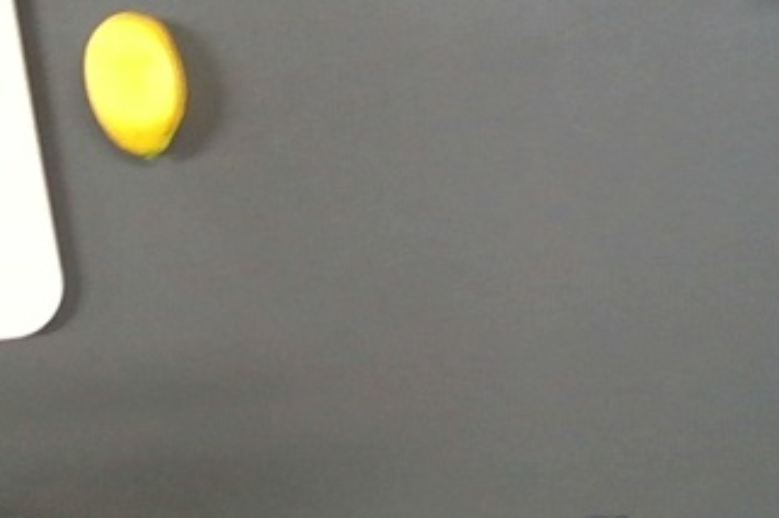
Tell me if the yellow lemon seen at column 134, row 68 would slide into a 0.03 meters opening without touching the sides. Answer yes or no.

No

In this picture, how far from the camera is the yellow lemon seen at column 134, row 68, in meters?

0.544 meters

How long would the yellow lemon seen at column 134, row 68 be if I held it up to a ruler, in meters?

0.083 meters

